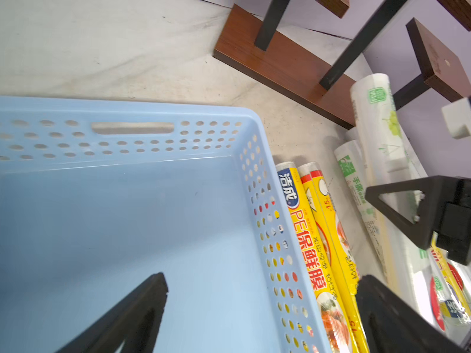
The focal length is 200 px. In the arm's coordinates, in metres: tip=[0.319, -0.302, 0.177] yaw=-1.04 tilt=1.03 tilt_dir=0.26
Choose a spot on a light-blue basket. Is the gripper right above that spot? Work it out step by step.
Light-blue basket: at (111, 206)
Going straight down, the gripper lands at: (207, 288)
Offset right in the picture ~ -0.112 m
Offset up in the picture ~ 0.072 m
Picture right, in the arm's axes = (cos(yaw), sin(yaw)) = (cos(-1.04), sin(-1.04)) = (0.506, -0.862)
Picture up, in the arm's axes = (-sin(yaw), cos(yaw)) = (0.862, 0.506)
Move = offset right * picture right + offset up * picture up = -0.112 * (0.506, -0.862) + 0.072 * (0.862, 0.506) = (0.005, 0.133) m
Target = tip + move = (0.319, -0.302) + (0.005, 0.133) = (0.324, -0.169) m
Distance to move = sqrt(0.005**2 + 0.133**2) = 0.133 m
Lined up (within 0.02 m)? 0.133 >= 0.02, so no
